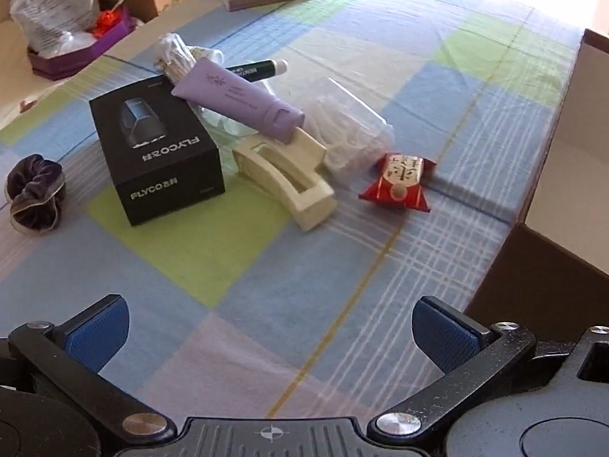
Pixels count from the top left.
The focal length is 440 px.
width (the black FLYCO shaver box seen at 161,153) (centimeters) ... 7.2
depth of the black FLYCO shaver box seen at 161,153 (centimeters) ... 28.5
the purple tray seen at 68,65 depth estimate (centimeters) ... 93.2
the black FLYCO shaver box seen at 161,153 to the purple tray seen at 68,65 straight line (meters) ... 0.820
